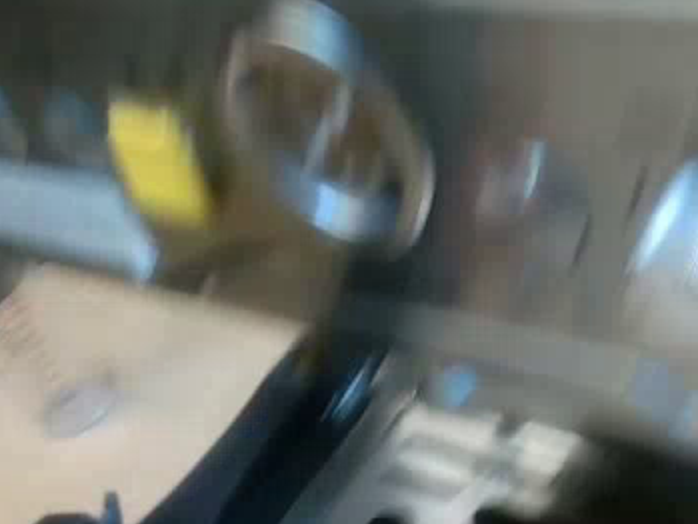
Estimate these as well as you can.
**Question:** Say how much deeper the spot at 327,339 sits than the spot at 597,387.
**Answer:** 0.085 meters.

**Question:** Say how much deeper the spot at 125,423 sits than the spot at 327,325.
**Answer:** 0.153 meters.

**Question:** Say how much deeper the spot at 533,339 sits than the spot at 523,65.
**Answer:** 0.097 meters.

**Question:** How far does the camera sit from the spot at 405,477?
**Answer:** 0.469 meters.

**Question:** Estimate how far the spot at 125,423 lies from the spot at 327,325 in the physical scene.
**Answer:** 0.196 meters.

**Question:** How distant is the spot at 327,339 from the spot at 523,65?
**Answer:** 0.206 meters.

**Question:** Estimate, in the real 3D scene, the distance from the spot at 533,339 to the spot at 597,387.
**Answer:** 0.028 meters.

